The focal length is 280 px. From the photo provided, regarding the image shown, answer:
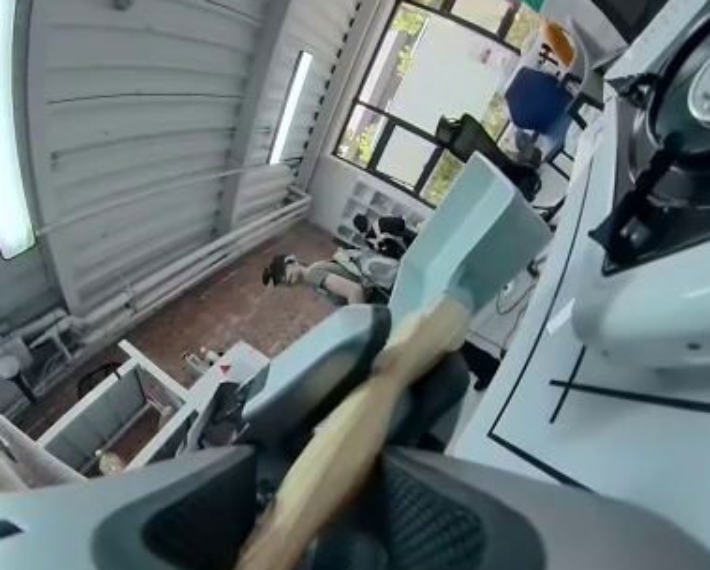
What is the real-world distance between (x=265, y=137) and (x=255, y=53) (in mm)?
1030

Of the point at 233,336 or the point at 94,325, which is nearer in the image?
the point at 94,325

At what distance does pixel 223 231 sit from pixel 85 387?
240.1cm

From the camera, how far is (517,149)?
2.674m

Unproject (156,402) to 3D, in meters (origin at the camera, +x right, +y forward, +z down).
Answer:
(-1.389, 1.599, 0.821)

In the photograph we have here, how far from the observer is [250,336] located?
8.125 feet

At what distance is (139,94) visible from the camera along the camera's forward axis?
4.522ft

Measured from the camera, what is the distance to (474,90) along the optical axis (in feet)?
10.243

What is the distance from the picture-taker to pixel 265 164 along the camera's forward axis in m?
3.162

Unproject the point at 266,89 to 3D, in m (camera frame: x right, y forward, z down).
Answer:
(-0.761, 2.291, -1.841)

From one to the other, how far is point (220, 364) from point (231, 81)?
237.4cm

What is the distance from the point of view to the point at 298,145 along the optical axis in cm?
384.0

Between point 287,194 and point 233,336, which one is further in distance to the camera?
point 287,194

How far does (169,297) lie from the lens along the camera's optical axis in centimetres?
219.7

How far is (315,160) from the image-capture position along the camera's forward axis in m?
4.008

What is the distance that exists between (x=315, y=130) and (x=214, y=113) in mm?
1942

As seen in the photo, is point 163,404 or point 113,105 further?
point 163,404
